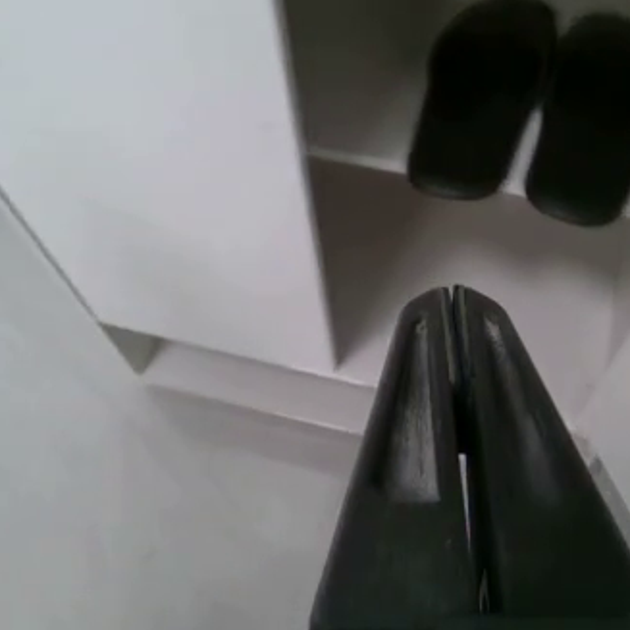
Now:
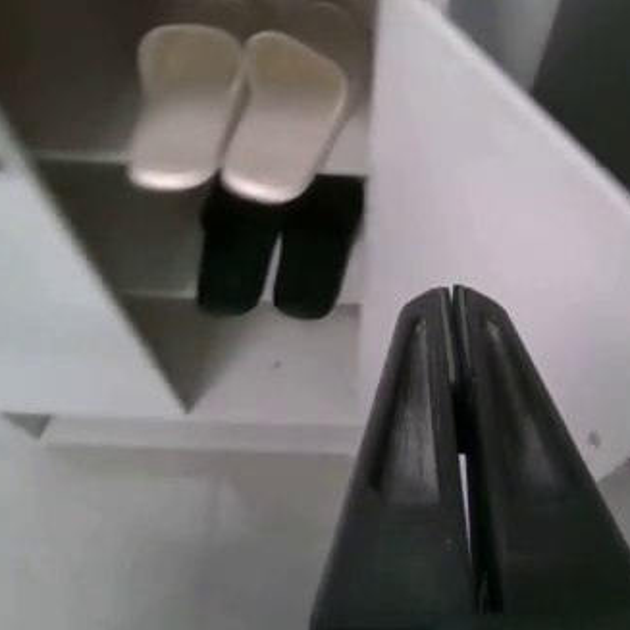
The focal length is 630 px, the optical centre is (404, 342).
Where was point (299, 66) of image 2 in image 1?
out of view
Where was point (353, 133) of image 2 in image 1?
out of view
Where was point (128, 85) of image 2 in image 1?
out of view
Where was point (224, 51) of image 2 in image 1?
out of view
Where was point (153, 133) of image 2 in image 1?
out of view
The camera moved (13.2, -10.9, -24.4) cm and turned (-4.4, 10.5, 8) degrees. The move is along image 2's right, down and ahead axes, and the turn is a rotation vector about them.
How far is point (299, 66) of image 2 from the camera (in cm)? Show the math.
Match in image 1: out of view, so can't triangulate
Depth by eye ~ 55.1 cm
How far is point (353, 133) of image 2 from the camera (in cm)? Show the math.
Match in image 1: out of view, so can't triangulate
Depth by eye ~ 55.9 cm
